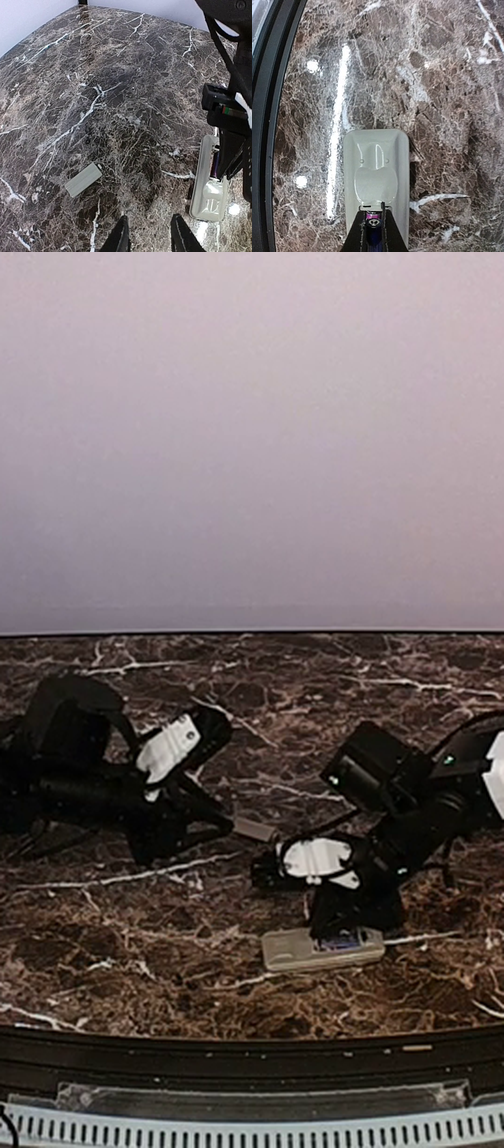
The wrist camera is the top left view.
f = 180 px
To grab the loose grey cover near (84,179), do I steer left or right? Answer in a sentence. Pretty sure it's left.
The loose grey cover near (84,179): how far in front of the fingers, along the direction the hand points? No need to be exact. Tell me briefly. Approximately 119 millimetres.
